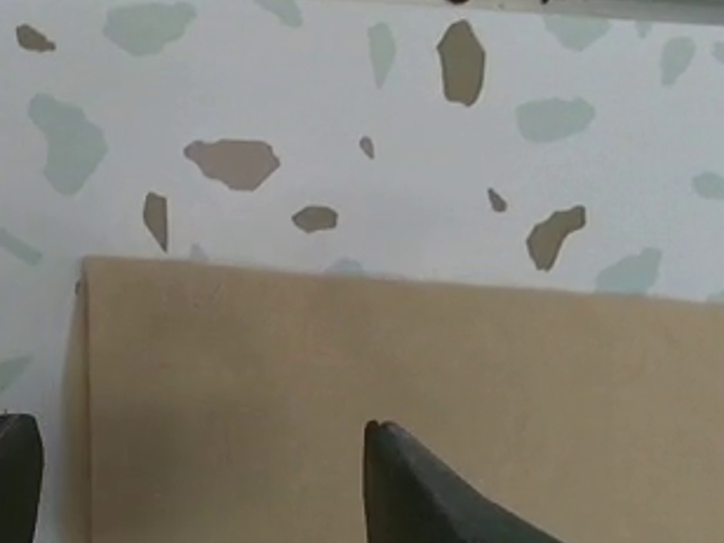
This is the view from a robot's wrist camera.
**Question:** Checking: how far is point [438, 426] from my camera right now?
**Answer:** 21.6 centimeters

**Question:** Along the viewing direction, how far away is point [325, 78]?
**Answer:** 21.3 centimeters

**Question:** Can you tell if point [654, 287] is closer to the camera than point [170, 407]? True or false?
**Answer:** False

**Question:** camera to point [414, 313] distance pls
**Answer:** 21.6 centimeters

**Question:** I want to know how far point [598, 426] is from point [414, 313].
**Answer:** 5.5 centimeters

